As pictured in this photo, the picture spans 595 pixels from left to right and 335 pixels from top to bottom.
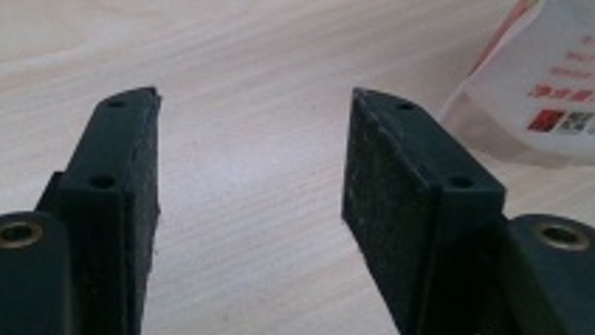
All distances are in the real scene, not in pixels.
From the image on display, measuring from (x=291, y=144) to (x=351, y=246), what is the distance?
3.6 cm

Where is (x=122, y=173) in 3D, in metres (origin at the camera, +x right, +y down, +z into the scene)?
(-0.024, 0.001, 0.081)

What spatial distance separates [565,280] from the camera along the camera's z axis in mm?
69

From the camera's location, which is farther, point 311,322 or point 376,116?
point 311,322

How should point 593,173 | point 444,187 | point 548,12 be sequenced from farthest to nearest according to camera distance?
point 593,173
point 548,12
point 444,187

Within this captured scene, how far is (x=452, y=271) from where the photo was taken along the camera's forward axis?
8.4 cm

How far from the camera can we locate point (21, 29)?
7.10 inches

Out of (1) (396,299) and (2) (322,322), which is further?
(2) (322,322)

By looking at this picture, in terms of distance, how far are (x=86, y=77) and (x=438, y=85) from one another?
0.393 ft

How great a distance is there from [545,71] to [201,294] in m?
0.104

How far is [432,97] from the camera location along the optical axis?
216 millimetres

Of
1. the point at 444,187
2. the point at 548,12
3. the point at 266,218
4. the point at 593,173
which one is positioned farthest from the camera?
the point at 593,173

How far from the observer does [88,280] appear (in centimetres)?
8.0

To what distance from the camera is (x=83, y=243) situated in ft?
0.256

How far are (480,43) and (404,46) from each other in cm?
3.3

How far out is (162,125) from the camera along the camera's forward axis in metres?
0.176

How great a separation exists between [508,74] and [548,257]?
0.341ft

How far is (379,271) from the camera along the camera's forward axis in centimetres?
10.1

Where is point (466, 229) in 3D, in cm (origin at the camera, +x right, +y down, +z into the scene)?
(2.1, 0.8, 8.2)

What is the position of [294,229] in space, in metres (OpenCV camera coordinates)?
(-0.001, 0.017, 0.169)

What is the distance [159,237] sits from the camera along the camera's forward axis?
156 millimetres

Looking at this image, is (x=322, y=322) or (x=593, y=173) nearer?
(x=322, y=322)

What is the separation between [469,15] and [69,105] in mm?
160
